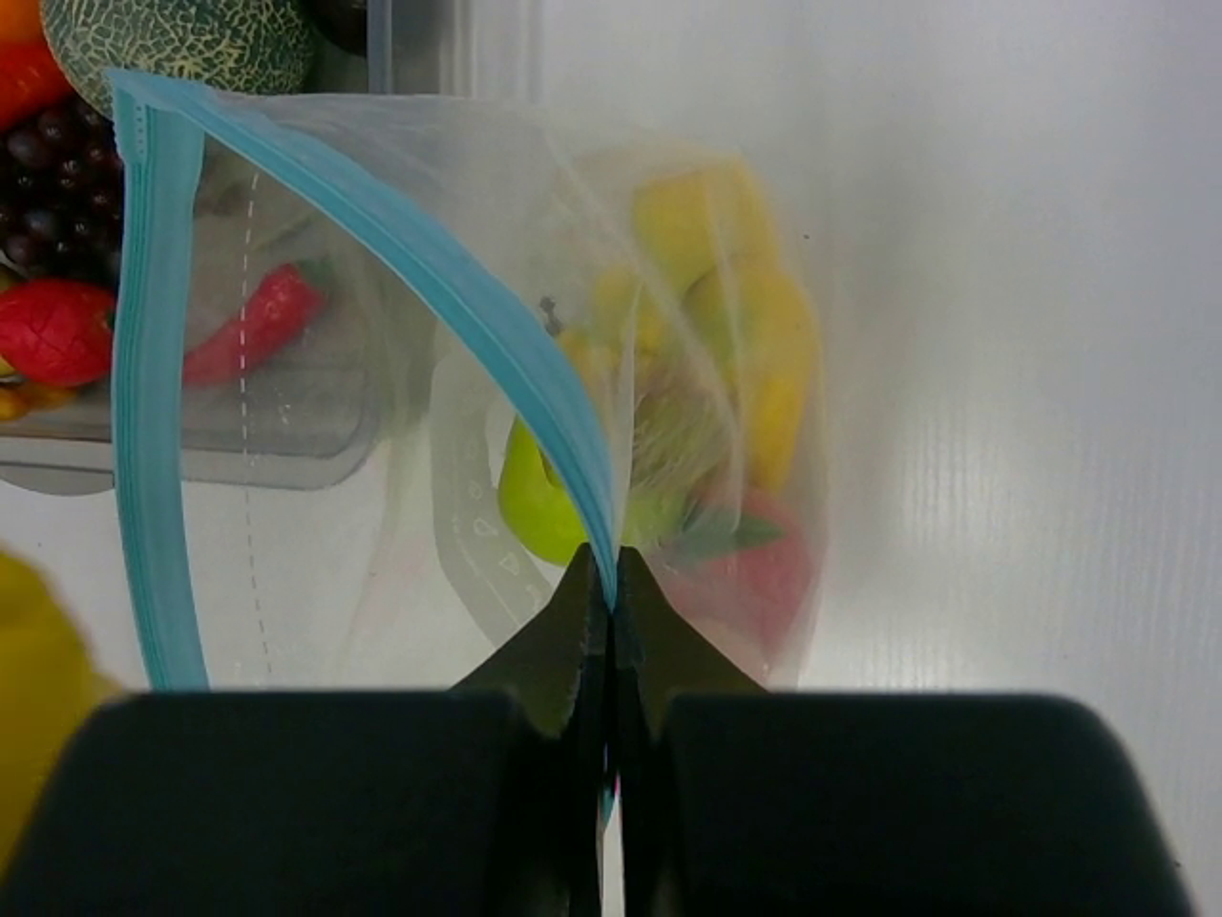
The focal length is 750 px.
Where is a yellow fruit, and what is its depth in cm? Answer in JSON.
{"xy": [697, 218], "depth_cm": 35.1}
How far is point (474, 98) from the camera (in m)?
0.389
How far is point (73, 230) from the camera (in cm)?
44.9
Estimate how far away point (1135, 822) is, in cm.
3.0
